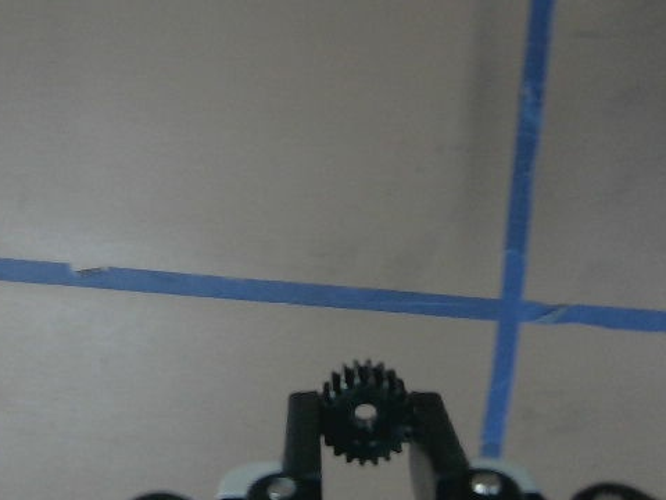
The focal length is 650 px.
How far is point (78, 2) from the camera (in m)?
0.26
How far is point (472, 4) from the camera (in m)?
0.26
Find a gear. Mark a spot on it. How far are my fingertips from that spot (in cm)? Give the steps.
Where the fingertips would meet: pixel (363, 432), depth ≈ 16.0 cm
Gear: pixel (355, 388), depth ≈ 14.5 cm
Ahead = object depth − fingertip depth = 14.5 − 16.0 = -1.5 cm
Right of the fingertips ≈ -0.3 cm
Down from the fingertips ≈ -1.5 cm
Distance = √(ahead² + right² + down²) = √((-1.5)² + (-0.3)² + (-1.5)²) = 2.1 cm
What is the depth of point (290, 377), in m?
0.29
